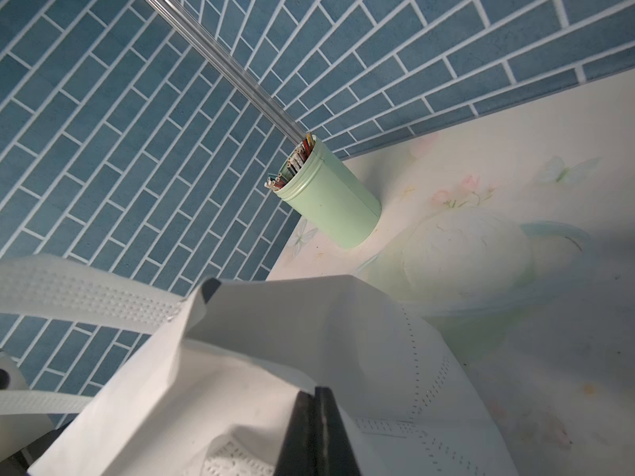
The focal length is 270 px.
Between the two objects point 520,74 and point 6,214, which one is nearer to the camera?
point 520,74

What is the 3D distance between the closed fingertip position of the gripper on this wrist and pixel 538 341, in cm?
22.3

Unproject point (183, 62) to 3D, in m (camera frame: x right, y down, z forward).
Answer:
(-0.319, -0.388, 0.636)

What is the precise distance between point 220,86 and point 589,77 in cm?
69.1

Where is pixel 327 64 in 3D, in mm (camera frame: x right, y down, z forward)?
(18, -310, 524)

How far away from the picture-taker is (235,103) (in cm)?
70.4

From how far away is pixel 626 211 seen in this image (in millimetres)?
228

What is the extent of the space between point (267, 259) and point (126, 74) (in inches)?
20.23

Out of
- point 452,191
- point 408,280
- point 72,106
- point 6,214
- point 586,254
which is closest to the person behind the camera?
point 586,254

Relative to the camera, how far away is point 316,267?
20.82 inches

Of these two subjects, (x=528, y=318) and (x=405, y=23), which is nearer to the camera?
(x=528, y=318)

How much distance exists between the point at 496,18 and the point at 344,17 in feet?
0.689

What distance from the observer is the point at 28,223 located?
0.508 m

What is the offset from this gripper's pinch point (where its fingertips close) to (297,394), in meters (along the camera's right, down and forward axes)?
(-0.004, -0.005, -0.005)

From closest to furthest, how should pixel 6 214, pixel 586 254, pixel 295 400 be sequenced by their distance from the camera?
pixel 295 400 < pixel 586 254 < pixel 6 214

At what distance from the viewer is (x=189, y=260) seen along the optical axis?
2.169 feet

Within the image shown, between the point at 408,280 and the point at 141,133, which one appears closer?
the point at 408,280

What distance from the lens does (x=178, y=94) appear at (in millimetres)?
633

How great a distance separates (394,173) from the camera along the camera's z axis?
50.4 centimetres

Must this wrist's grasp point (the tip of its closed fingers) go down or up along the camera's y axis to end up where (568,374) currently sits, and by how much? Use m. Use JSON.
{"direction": "down", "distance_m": 0.039}

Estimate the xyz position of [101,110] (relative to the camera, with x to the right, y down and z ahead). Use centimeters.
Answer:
(-46.1, -25.2, 56.0)

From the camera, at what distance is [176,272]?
2.120ft

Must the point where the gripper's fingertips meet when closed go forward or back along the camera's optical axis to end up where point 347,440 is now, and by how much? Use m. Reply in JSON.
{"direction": "back", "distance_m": 0.027}

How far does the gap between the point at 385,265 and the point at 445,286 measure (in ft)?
0.329

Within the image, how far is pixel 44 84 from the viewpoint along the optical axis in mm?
514

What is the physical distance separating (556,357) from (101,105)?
0.811 m

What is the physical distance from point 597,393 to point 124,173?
77.4 cm
